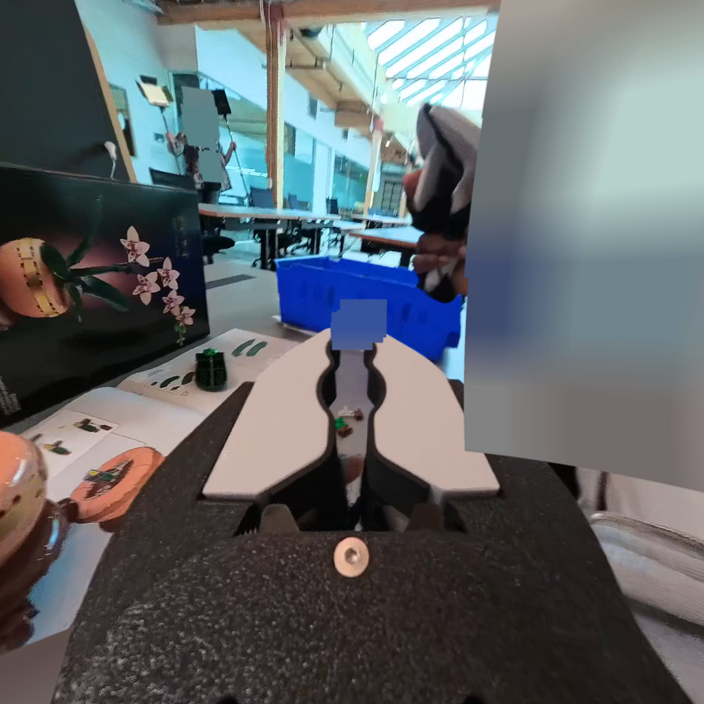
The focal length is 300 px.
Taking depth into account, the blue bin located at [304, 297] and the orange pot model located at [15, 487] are 37 centimetres apart.
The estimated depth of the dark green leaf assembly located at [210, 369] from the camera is 32 centimetres.
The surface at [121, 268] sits 29 centimetres from the camera.
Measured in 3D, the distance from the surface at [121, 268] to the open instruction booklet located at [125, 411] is 14 centimetres.
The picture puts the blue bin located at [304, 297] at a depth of 46 centimetres.
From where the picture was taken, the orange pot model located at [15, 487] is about 13 centimetres away.
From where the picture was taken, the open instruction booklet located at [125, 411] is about 26 centimetres away.
